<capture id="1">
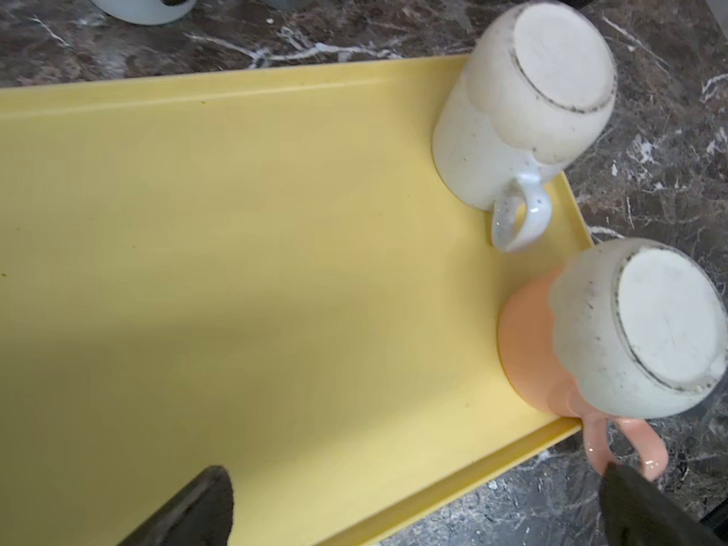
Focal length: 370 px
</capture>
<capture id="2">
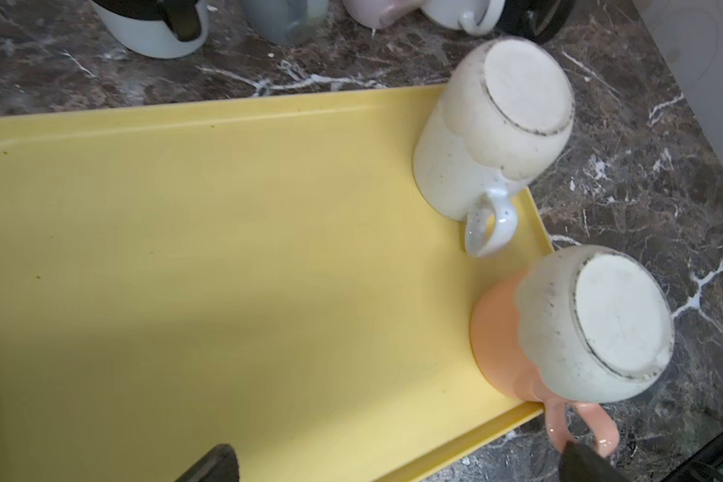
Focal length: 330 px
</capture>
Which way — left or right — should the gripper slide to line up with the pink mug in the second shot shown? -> right
